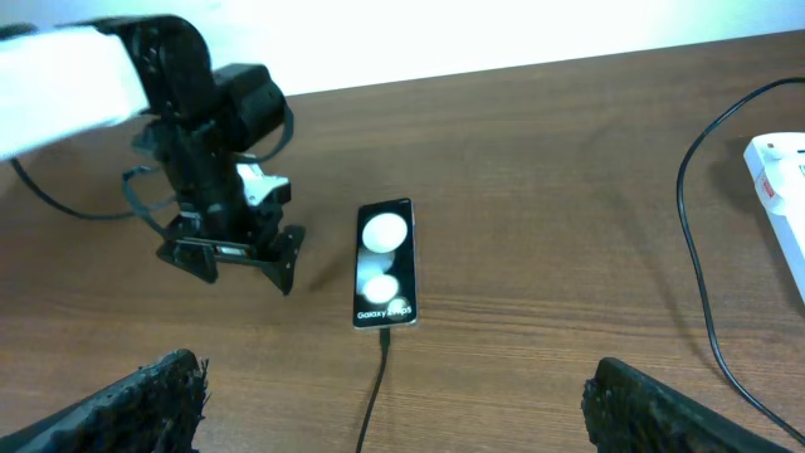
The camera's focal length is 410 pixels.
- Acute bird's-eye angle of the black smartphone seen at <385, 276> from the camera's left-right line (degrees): 89 degrees
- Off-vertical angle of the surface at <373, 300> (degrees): 89 degrees
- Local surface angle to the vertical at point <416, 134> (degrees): 90 degrees
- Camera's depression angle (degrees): 52 degrees
